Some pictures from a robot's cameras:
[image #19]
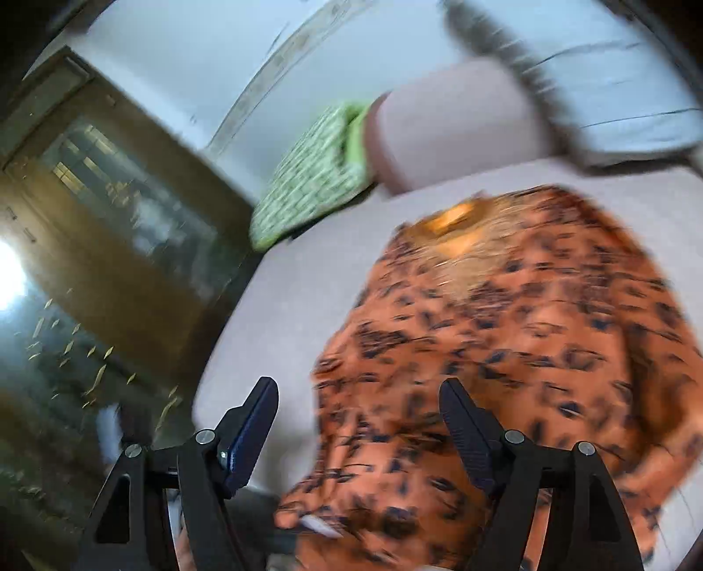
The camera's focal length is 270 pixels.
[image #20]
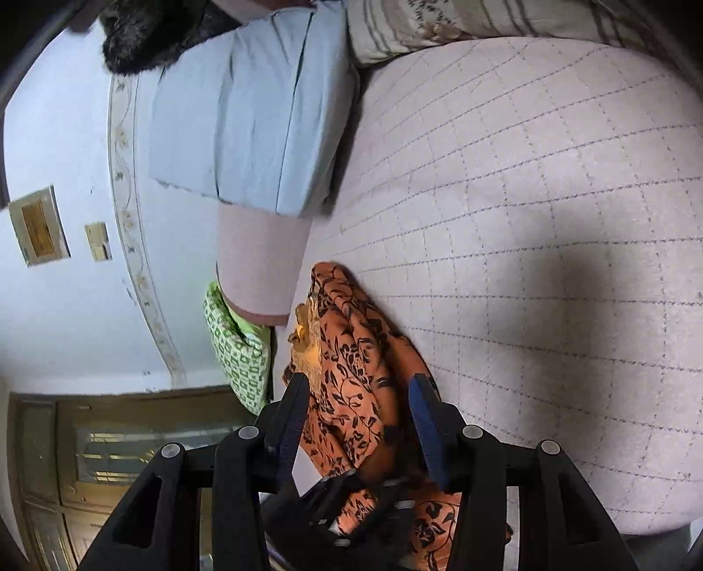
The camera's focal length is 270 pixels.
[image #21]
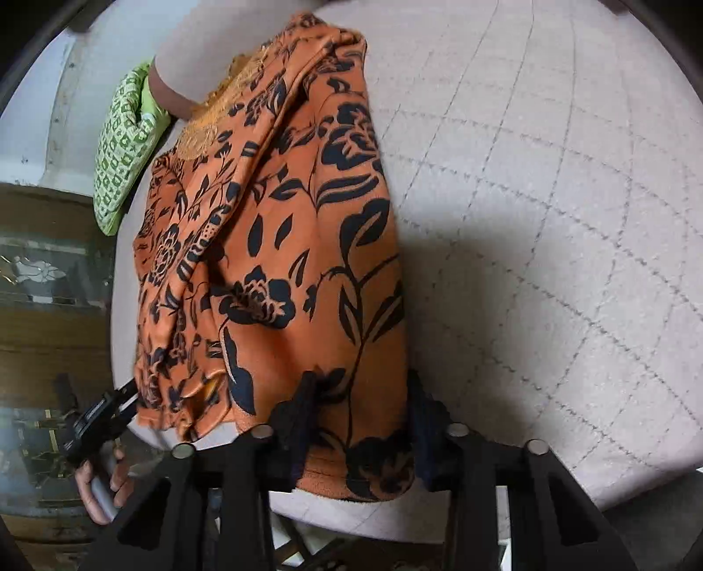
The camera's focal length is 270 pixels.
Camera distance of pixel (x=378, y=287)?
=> 10.8 centimetres.
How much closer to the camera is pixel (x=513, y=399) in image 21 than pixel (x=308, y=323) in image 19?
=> 45.0 centimetres.
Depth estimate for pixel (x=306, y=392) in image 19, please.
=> 41.7 centimetres.
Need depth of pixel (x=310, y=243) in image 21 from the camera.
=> 13.6 centimetres.
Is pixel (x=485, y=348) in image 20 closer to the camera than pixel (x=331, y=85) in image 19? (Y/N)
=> Y.
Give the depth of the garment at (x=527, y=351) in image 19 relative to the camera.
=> 20.3 centimetres.
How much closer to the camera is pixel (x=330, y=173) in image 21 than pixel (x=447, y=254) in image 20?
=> 9.8 centimetres.
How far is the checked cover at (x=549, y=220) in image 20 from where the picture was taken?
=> 13.0 centimetres.
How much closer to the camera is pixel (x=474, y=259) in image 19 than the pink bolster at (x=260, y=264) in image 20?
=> 34.7 centimetres.
